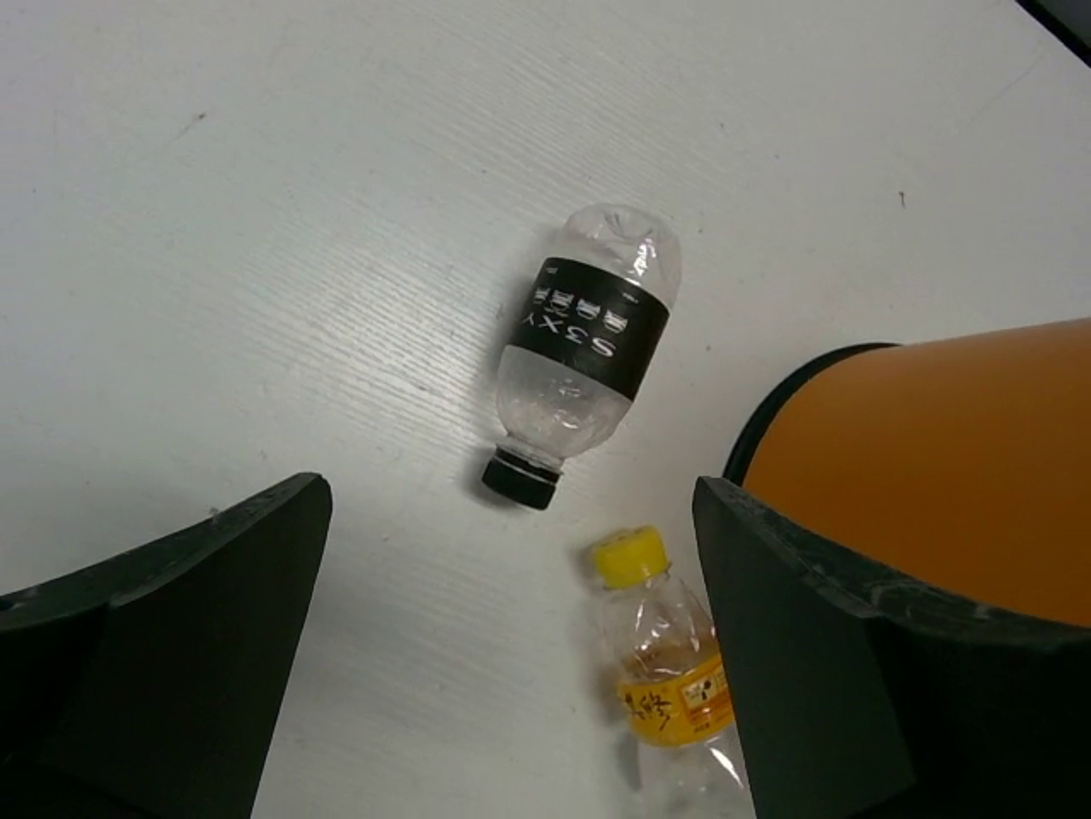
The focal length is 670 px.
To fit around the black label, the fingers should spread six centimetres.
